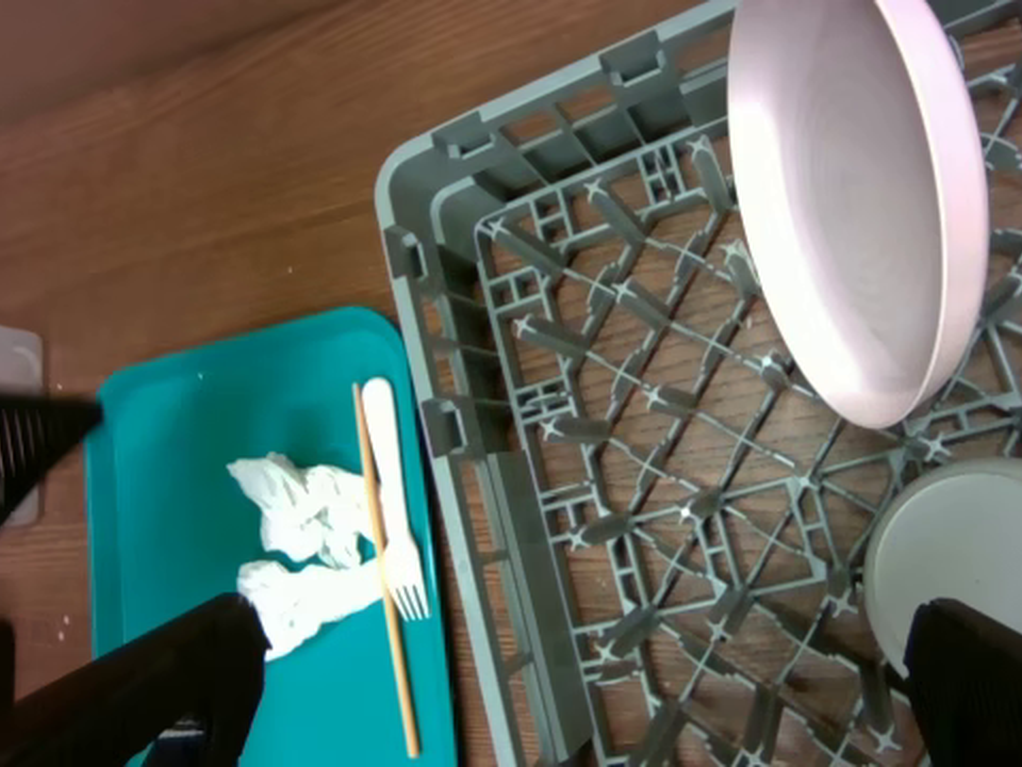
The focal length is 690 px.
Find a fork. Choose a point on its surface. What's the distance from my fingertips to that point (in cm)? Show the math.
Where the fingertips would meet: pixel (582, 634), depth: about 9.5 cm
Fork: pixel (403, 565), depth: about 43.8 cm
Ahead = object depth - fingertip depth = 43.8 - 9.5 = 34.3 cm
Right of the fingertips: about -11.4 cm
Down from the fingertips: about 8.2 cm
Straight-line distance = sqrt(ahead^2 + right^2 + down^2) = sqrt(34.3^2 + (-11.4)^2 + 8.2^2) = 37.1 cm
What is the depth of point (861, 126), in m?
0.264
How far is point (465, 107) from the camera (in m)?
0.471
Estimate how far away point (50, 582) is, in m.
0.561
